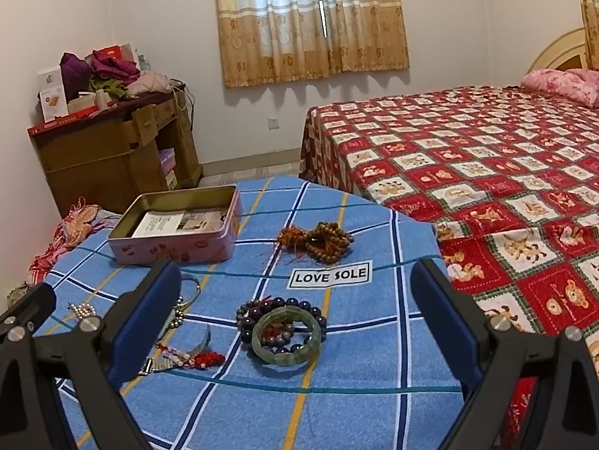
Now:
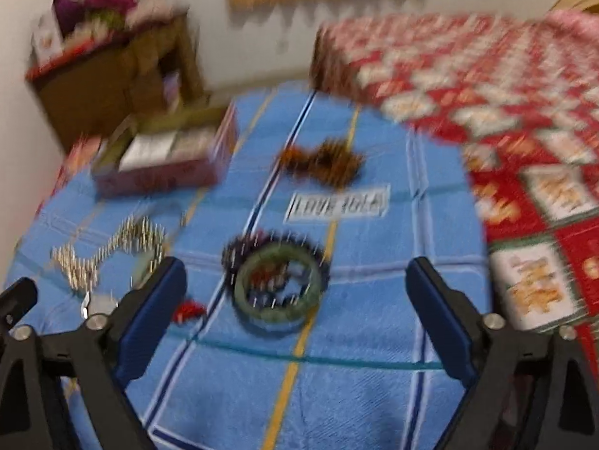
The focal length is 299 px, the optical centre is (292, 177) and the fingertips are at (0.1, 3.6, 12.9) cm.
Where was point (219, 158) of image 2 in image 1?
[228, 233]
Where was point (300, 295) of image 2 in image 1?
[304, 344]
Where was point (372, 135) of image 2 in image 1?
[359, 216]
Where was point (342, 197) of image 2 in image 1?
[334, 269]
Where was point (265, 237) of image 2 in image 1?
[272, 301]
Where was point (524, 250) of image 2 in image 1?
[489, 300]
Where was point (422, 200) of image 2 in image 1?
[401, 269]
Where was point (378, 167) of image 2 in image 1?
[364, 243]
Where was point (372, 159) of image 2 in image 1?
[359, 237]
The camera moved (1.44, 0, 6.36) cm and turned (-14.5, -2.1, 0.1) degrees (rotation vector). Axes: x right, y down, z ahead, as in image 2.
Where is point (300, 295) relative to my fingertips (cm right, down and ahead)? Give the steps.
Same point in image 1: (304, 344)
Lens distortion: too large to triangulate
Depth: about 20.8 cm
Right of the camera: about 0.5 cm
Down from the camera: about 8.6 cm
From the fingertips = (right, down, depth) - fingertips = (0.5, 8.6, 20.8) - (0.1, 3.6, 12.9) = (0.4, 5.0, 7.9) cm
Between the fingers? no
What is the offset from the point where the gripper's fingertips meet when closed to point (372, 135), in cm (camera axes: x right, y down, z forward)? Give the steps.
Same point in image 1: (359, 216)
Lens distortion: small
Corrected for the turn = (359, 216) rotated by (14.5, 2.1, -0.1) degrees = (371, 140)
Shift in y = 140 - 135 = 5 px, too small to triangulate
Depth: about 35.7 cm
Right of the camera: about 9.9 cm
Down from the camera: about -5.2 cm
From the fingertips = (right, down, depth) - fingertips = (9.9, -5.2, 35.7) - (0.1, 3.6, 12.9) = (9.8, -8.8, 22.8) cm
Between the fingers? no
